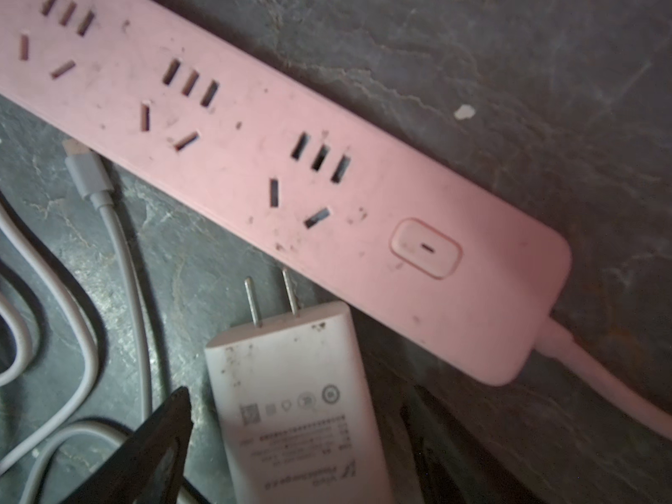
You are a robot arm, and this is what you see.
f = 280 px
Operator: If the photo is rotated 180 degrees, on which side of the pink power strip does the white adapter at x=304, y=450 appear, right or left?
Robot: Right
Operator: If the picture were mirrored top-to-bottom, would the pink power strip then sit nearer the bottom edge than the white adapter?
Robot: Yes
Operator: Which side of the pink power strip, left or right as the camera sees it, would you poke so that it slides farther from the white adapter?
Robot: Left
